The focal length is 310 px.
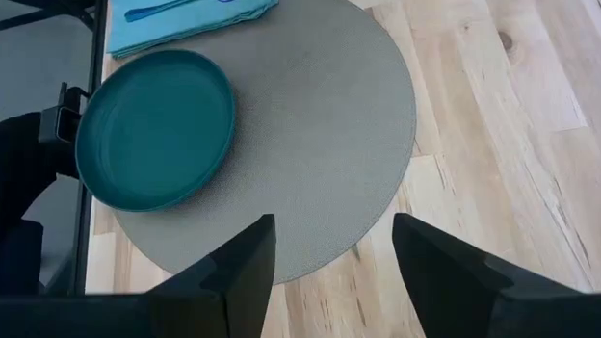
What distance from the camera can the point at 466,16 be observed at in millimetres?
348

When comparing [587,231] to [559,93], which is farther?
[559,93]

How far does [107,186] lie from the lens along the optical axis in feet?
1.165

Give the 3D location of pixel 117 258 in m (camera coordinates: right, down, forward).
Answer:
(-0.206, 0.101, 0.349)

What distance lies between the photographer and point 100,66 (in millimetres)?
440

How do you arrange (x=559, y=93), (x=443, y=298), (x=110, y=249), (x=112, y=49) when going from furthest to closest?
(x=112, y=49) → (x=110, y=249) → (x=559, y=93) → (x=443, y=298)

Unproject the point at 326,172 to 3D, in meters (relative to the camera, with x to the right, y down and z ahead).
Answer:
(0.027, 0.004, 0.328)

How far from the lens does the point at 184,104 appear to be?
37.8 centimetres

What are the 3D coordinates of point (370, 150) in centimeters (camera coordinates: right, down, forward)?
(7.3, -1.9, 32.5)

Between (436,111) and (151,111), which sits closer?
(436,111)

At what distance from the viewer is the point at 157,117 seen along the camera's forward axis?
14.97 inches

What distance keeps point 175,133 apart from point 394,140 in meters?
0.250

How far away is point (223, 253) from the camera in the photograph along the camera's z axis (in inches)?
2.90

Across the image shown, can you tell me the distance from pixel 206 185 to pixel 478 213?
0.280 m

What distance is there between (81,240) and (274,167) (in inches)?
9.68

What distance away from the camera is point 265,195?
1.098ft

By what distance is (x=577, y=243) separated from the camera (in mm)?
265

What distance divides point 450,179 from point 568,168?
0.344ft

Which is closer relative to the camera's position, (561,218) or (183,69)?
(561,218)

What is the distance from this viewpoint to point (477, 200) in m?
0.291

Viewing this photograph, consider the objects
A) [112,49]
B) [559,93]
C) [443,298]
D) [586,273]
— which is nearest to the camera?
[443,298]

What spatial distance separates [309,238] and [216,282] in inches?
10.13
